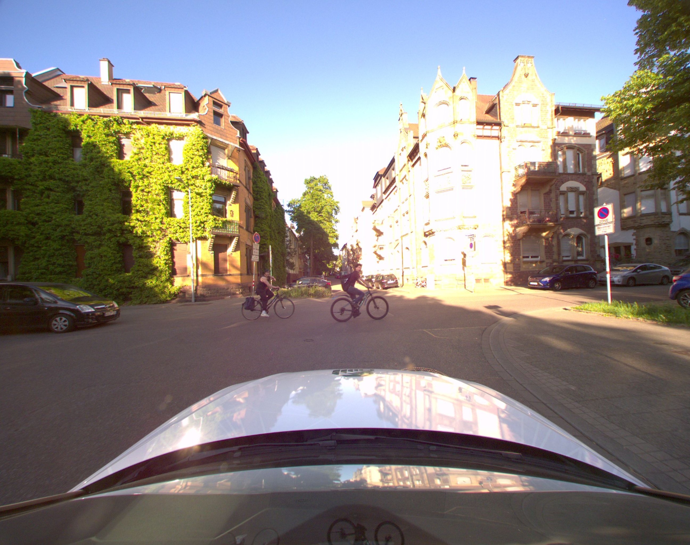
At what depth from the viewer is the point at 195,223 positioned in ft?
53.5

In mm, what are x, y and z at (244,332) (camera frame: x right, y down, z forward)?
(-2794, 1621, 6849)

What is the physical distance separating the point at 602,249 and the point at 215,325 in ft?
112

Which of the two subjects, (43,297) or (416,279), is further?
(416,279)

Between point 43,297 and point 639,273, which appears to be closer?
point 43,297

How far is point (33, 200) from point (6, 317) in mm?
12100

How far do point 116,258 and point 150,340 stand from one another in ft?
43.7

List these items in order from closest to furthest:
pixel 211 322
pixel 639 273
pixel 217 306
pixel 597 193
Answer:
pixel 211 322
pixel 217 306
pixel 639 273
pixel 597 193

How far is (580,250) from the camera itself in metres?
21.6

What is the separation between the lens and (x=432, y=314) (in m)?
8.82

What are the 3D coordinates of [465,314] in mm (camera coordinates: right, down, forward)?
(3910, 1444, 8751)

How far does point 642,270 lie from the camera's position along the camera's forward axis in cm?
1705

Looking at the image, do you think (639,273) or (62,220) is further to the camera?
(639,273)

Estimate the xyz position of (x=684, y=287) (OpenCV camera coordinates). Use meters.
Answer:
(10.11, 0.48, 7.80)

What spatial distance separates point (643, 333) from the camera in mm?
5161

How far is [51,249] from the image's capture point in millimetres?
14915

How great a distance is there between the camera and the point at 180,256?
1659 centimetres

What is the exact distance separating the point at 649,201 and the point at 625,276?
440 inches

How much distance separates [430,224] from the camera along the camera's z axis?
20.6 m

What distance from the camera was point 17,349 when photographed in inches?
242

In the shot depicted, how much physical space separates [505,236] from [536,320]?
48.2 ft

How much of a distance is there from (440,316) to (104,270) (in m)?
18.9

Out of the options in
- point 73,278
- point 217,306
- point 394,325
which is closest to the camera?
point 394,325
